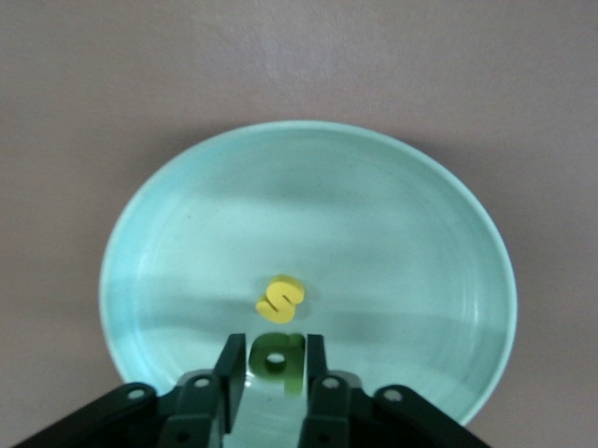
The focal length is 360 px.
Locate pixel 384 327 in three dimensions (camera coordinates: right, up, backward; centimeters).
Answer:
(4.4, -5.4, -19.2)

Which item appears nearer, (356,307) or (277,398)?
(356,307)

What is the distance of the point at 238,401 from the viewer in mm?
143

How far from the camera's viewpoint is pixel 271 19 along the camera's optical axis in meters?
0.154

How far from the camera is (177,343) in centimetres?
20.0

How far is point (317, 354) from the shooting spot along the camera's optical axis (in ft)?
0.452

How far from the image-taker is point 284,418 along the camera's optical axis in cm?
21.3

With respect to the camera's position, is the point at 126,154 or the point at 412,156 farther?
the point at 126,154

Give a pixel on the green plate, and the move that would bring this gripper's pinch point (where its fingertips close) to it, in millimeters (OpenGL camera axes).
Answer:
[308, 187], offset (14, 78, -7)

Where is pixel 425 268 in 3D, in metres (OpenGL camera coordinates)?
(0.062, -0.021, -0.179)

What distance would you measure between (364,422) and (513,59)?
15.6cm

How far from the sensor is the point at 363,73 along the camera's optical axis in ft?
0.521

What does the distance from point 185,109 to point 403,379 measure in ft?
0.588

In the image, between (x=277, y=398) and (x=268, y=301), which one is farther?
(x=277, y=398)

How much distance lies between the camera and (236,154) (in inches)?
6.21

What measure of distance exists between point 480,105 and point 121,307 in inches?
7.71

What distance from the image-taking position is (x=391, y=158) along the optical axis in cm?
15.2

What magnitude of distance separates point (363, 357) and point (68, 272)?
16.9 centimetres
